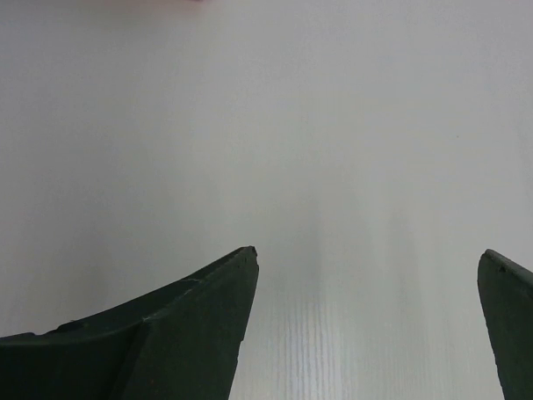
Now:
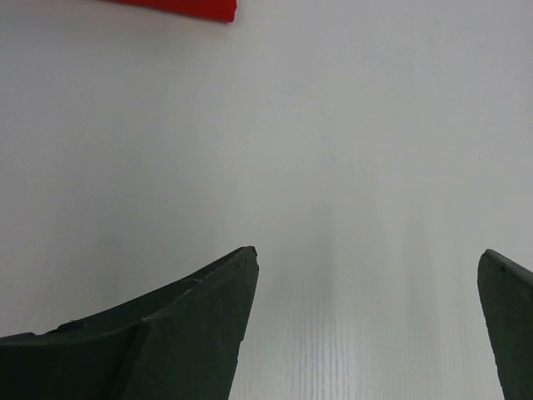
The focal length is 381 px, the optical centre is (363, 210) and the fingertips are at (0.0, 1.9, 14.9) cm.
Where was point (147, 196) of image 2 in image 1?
[122, 191]
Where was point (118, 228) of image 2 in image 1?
[92, 224]
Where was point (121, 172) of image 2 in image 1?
[94, 164]
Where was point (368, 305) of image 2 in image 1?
[353, 298]
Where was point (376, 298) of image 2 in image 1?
[361, 291]
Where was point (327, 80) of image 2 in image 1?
[305, 63]
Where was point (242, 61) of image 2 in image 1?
[216, 39]
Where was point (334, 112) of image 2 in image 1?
[312, 97]
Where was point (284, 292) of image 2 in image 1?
[269, 287]
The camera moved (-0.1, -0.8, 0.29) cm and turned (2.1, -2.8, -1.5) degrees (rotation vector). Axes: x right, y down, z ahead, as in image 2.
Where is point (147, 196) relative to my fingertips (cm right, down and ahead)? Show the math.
Same point in image 1: (122, 191)
Lens distortion: small
Corrected for the turn = (122, 191) rotated by (-2.1, 2.8, 1.5) degrees = (148, 199)
Disparity in y = 199 − 196 = 3 px, too small to triangulate
Estimated depth ≈ 24.1 cm
Right of the camera = (x − centre x) × depth / focal length = (147 − 363) × 24.1 / 381 = -13.7 cm
Down from the camera = (y − centre y) × depth / focal length = (196 − 210) × 24.1 / 381 = -0.9 cm
From the fingertips = (right, down, depth) − fingertips = (-13.7, -0.9, 24.1) − (0.0, 1.9, 14.9) = (-13.7, -2.8, 9.2) cm
Would closing now pinch that exact spot? no
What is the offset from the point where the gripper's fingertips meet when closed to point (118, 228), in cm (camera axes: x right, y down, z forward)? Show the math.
Same point in image 1: (92, 224)
Lens distortion: small
Corrected for the turn = (92, 224) rotated by (-2.1, 2.8, 1.5) degrees = (118, 231)
Disparity in y = 231 − 228 = 3 px, too small to triangulate
Estimated depth ≈ 22.8 cm
Right of the camera ≈ -14.9 cm
Down from the camera ≈ 1.1 cm
From the fingertips = (right, down, depth) − fingertips = (-14.9, 1.1, 22.8) − (0.0, 1.9, 14.9) = (-14.9, -0.8, 7.9) cm
Would closing now pinch that exact spot? no
